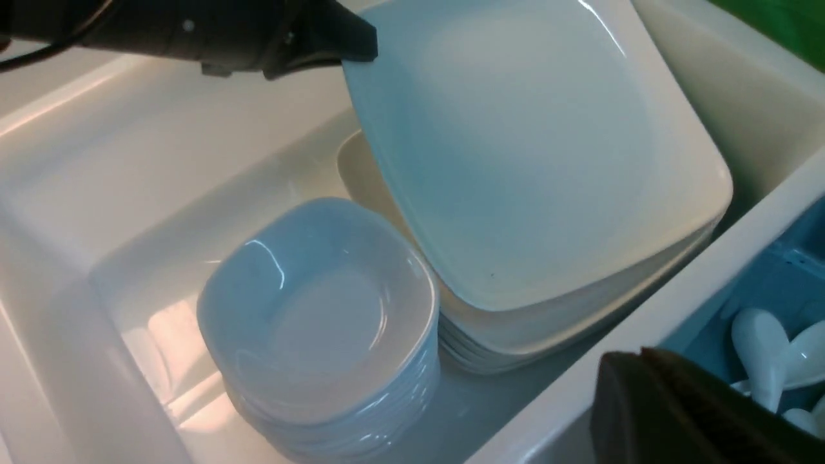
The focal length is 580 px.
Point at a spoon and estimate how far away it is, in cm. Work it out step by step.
Pixel: (757, 332)
Edge pixels: (748, 308), (780, 396)
Size in the image = √((780 − 748)² + (396 − 308)²) = 94 px
True size ≈ 6.6 cm
Distance from the camera = focal length × true size ÷ size in the image = 580 × 6.6 ÷ 94 = 40.7 cm
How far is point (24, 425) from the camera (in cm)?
30.1
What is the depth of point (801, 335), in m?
0.43
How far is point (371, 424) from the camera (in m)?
0.32
